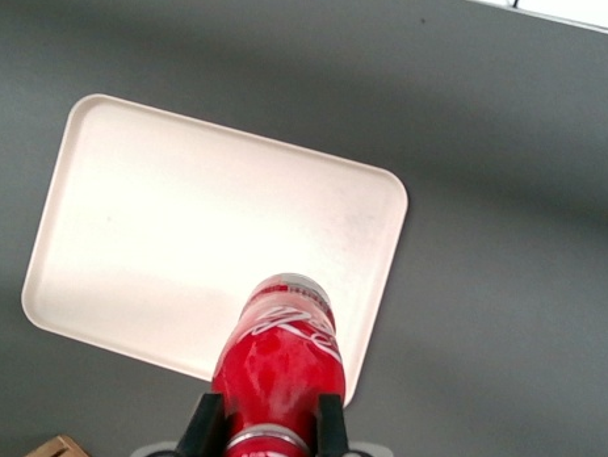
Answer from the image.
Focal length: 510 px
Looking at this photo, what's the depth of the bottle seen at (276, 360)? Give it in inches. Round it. about 7 inches
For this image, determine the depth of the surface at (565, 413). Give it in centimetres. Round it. about 53 centimetres
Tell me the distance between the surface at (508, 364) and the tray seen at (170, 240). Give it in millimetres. about 389 millimetres
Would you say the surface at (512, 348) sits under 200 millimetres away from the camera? nope
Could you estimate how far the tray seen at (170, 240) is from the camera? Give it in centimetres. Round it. about 56 centimetres
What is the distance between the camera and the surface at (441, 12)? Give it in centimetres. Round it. about 55 centimetres
